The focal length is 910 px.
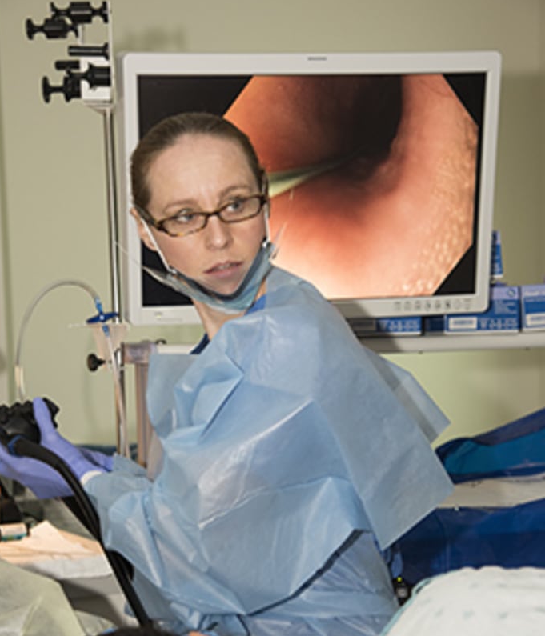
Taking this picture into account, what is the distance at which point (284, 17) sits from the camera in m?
2.90

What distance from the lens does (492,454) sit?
6.48 ft

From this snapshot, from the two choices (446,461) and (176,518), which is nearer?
(176,518)

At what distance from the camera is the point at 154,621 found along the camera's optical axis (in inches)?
49.9

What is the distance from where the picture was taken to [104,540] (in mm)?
1203

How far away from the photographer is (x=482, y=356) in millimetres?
3087

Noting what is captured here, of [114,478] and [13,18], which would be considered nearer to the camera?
[114,478]

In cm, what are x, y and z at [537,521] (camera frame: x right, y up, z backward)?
(48, -37, -164)

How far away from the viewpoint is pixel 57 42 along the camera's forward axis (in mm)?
2761

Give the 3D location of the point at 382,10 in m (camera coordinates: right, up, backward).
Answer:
(0.35, 1.00, -2.96)

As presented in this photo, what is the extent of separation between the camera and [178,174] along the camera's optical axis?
140 centimetres

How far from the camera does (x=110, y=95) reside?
1811 mm

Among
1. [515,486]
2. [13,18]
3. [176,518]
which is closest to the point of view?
[176,518]

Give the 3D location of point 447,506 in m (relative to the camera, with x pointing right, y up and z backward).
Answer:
(0.33, -0.35, -1.71)

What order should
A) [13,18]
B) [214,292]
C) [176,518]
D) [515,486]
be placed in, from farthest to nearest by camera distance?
[13,18], [515,486], [214,292], [176,518]

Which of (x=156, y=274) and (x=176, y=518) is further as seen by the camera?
(x=156, y=274)

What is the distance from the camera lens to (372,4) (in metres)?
2.95

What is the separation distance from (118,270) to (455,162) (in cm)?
75

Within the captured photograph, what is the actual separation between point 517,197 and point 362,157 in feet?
4.39

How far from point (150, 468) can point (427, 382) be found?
1745 mm

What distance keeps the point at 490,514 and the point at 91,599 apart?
0.73m

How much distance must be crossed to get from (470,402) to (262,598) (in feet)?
6.73

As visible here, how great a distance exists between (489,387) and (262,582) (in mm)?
2095
